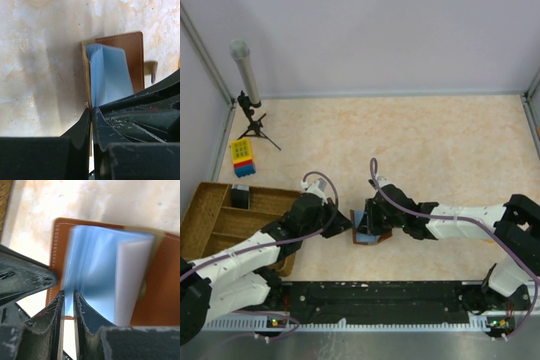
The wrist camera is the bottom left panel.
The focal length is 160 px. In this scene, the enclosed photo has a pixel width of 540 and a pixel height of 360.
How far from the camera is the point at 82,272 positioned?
0.455 ft

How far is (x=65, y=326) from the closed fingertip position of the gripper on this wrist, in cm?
10.3

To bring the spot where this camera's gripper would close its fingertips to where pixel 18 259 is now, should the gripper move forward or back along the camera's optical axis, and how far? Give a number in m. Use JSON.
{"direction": "back", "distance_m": 0.029}

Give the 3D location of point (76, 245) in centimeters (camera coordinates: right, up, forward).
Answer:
(-1.1, 2.0, 12.7)

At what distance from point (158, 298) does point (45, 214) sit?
162 millimetres

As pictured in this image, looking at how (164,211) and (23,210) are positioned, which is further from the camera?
(23,210)

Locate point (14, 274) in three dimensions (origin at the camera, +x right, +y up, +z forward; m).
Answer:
(-0.058, -0.004, 0.119)

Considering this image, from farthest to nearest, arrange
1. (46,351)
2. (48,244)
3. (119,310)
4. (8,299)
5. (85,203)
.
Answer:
(48,244) > (85,203) > (119,310) > (8,299) > (46,351)

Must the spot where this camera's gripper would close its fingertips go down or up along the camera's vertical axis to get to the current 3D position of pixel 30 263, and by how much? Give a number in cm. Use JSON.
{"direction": "up", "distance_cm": 2.7}

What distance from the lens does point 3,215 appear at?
0.796 ft

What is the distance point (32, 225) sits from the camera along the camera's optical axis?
22.3 cm

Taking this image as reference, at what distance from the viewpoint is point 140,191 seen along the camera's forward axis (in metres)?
0.145

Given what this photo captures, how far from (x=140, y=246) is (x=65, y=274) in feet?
0.215

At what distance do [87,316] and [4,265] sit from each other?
7.1 centimetres

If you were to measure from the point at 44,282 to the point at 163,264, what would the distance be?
10.2 cm

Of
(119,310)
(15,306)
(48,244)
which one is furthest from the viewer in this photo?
(15,306)

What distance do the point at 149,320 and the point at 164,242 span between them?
0.072 m

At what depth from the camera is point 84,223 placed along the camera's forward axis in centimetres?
12.8

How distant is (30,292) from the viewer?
0.427 ft

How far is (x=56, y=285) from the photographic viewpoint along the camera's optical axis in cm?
14.0

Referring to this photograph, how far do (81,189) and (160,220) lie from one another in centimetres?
8.6

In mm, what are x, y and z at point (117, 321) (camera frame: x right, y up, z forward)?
(25, -49, 157)

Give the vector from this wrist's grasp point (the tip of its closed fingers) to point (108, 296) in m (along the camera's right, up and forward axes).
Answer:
(0.035, -0.002, 0.001)

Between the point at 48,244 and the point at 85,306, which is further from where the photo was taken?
the point at 48,244

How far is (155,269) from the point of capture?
0.149 metres

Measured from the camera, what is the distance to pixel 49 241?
212 millimetres

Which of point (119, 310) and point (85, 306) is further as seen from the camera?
point (119, 310)
